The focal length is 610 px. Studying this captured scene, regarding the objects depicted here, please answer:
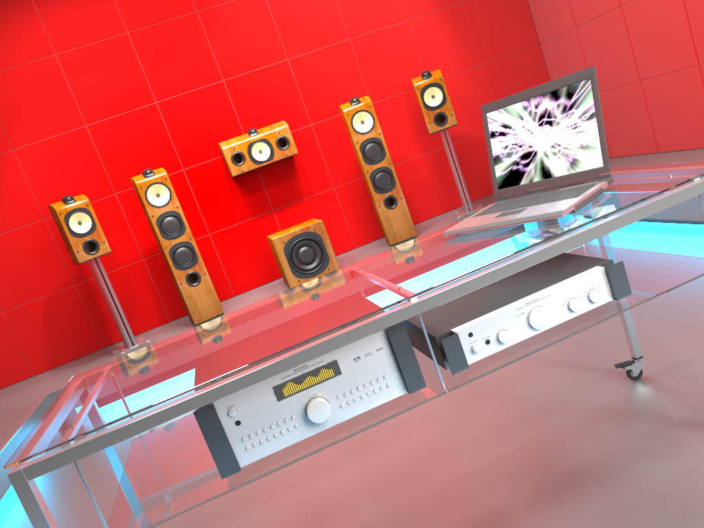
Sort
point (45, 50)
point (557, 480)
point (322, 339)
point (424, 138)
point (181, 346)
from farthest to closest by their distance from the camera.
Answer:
point (424, 138)
point (45, 50)
point (557, 480)
point (181, 346)
point (322, 339)

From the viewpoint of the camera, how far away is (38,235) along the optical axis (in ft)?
13.9

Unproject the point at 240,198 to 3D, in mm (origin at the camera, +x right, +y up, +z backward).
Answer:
(-827, 486, -4512)

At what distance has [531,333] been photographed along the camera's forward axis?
128cm

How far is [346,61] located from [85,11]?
6.03 ft

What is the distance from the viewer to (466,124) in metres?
4.86

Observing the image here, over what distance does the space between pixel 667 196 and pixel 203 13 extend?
3.86 meters

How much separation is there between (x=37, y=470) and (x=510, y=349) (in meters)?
0.92

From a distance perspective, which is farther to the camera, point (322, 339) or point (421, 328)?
point (421, 328)

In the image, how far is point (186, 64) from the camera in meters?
4.33

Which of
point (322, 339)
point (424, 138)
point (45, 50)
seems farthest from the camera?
point (424, 138)

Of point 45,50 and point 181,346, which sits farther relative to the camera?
point 45,50

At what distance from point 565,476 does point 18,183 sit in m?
3.98

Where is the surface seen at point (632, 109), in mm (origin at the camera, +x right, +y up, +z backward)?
(1944, 1071, -4230)

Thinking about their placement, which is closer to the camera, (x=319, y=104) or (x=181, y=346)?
(x=181, y=346)

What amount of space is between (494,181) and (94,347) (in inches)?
141

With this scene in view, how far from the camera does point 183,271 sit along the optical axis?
3930 millimetres

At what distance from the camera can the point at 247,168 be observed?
4.28m

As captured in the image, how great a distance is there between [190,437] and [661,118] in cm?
378

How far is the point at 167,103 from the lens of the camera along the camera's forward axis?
433cm

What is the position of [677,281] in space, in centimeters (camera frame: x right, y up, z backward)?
(71, -4, -133)

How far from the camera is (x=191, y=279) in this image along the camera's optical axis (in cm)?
418

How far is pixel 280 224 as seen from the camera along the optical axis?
4.60 m
